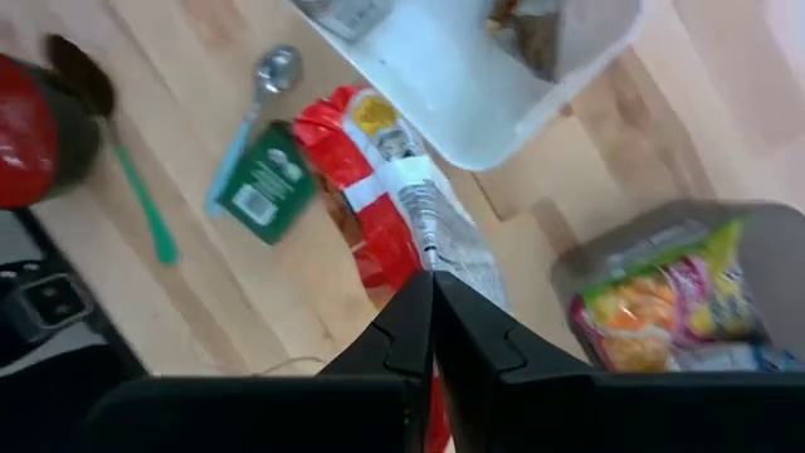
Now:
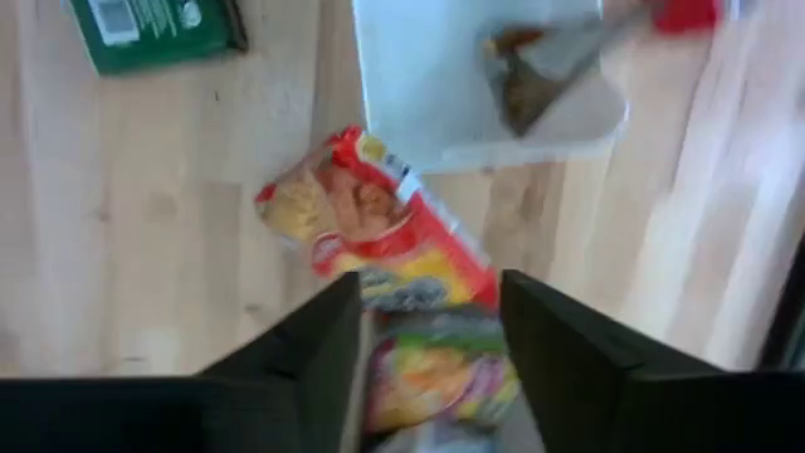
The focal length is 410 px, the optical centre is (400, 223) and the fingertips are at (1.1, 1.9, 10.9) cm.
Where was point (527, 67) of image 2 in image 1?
[526, 18]
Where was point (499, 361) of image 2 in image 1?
[692, 262]
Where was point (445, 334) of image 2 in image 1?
[624, 268]
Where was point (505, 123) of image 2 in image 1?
[536, 75]
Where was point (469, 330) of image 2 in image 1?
[645, 252]
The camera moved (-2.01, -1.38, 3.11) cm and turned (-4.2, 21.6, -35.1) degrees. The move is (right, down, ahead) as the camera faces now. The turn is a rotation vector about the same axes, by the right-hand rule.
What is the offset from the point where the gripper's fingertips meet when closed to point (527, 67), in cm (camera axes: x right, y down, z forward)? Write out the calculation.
In image 1: (526, 18)
Lens distortion: small
Corrected for the turn = (526, 18) rotated by (4.2, -21.6, 35.1) degrees = (475, 62)
Parallax in x = 475 - 527 = -52 px
Pixels from centre = 475 - 400 = 75 px
Depth = (focal length * move right - pixels from centre * move ahead) / parallax = (410 * (-2.01) - 75 * 3.11) / (-52) = (-824.1 - 233.25) / (-52) = -1057.35 / (-52) = 20.3 cm
Right of the camera = (x - centre x) * depth / focal length = (527 - 400) * 20.3 / 410 = 6.3 cm
Down from the camera = (y - centre y) * depth / focal length = (67 - 223) * 20.3 / 410 = -7.7 cm
Offset = (right, down, depth) - fingertips = (6.3, -7.7, 20.3) - (1.1, 1.9, 10.9) = (5.2, -9.6, 9.4) cm
If I closed now, would that point be between the fingertips? no
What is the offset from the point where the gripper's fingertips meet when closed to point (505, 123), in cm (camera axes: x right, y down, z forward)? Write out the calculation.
In image 1: (536, 75)
Lens distortion: small
Corrected for the turn = (536, 75) rotated by (4.2, -21.6, 35.1) degrees = (451, 111)
Parallax in x = 451 - 505 = -54 px
Pixels from centre = 451 - 400 = 51 px
Depth = (focal length * move right - pixels from centre * move ahead) / parallax = (410 * (-2.01) - 51 * 3.11) / (-54) = (-824.1 - 158.61) / (-54) = -982.71 / (-54) = 18.2 cm
Right of the camera = (x - centre x) * depth / focal length = (505 - 400) * 18.2 / 410 = 4.7 cm
Down from the camera = (y - centre y) * depth / focal length = (123 - 223) * 18.2 / 410 = -4.4 cm
Offset = (right, down, depth) - fingertips = (4.7, -4.4, 18.2) - (1.1, 1.9, 10.9) = (3.6, -6.3, 7.3) cm
If I closed now, would that point be between the fingertips? no
